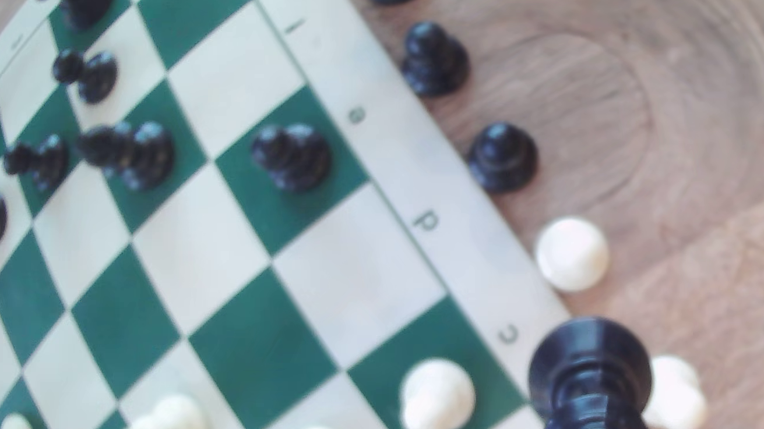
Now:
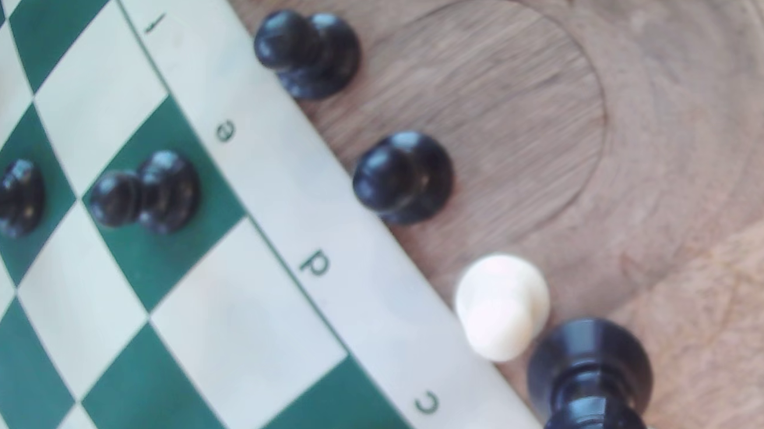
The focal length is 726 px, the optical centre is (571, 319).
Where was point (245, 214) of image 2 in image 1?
[369, 180]
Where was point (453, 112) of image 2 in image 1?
[540, 113]
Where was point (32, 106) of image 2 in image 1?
[164, 81]
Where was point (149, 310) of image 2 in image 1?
[272, 255]
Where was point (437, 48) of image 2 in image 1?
[527, 66]
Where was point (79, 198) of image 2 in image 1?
[212, 160]
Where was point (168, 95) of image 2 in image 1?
[306, 84]
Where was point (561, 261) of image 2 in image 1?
[617, 226]
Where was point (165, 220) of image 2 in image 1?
[296, 181]
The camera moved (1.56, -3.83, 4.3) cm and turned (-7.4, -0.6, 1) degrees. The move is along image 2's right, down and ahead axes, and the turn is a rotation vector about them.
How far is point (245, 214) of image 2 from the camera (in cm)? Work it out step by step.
Same point in image 1: (369, 180)
Lens distortion: too large to triangulate
Estimated depth ≈ 13.8 cm
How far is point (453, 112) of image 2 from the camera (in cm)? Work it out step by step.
Same point in image 1: (540, 113)
Lens distortion: too large to triangulate
Estimated depth ≈ 13.8 cm
